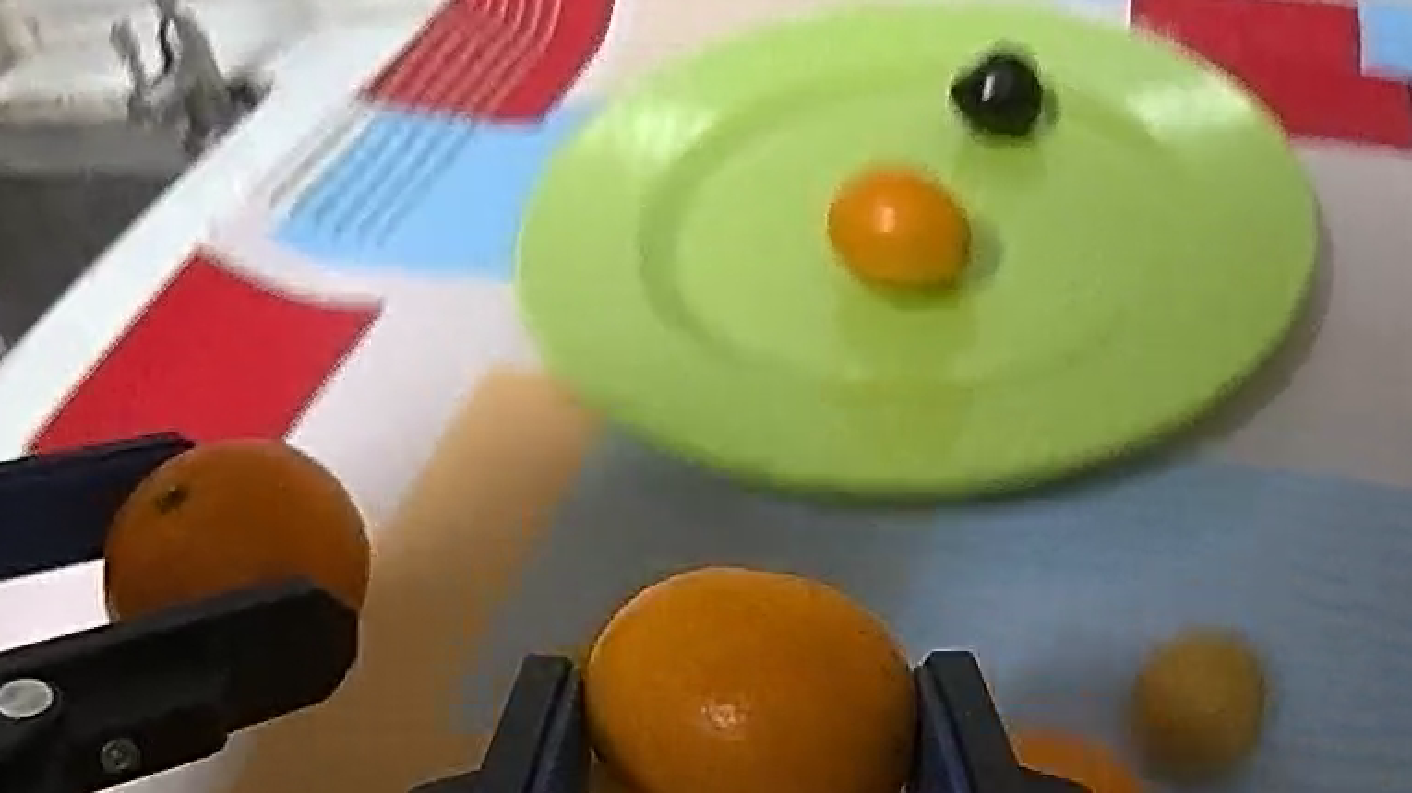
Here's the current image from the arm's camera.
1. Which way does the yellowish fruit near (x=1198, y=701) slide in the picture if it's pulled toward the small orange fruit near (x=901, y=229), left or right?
left
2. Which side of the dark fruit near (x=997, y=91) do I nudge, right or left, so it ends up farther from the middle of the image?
left
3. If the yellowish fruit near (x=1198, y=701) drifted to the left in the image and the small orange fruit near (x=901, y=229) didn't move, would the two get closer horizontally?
yes
